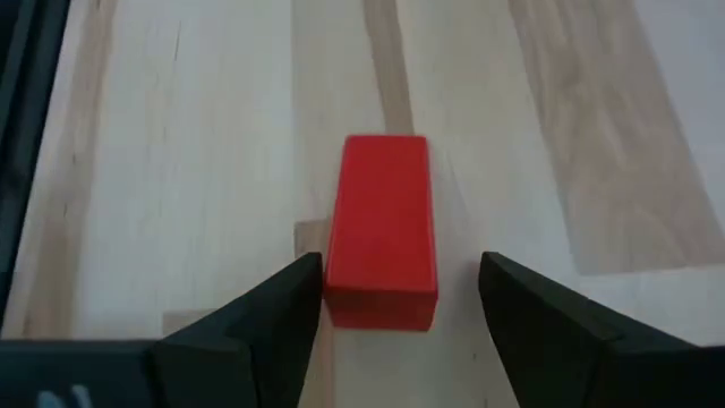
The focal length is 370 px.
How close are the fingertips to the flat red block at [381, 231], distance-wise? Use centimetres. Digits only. 1.8
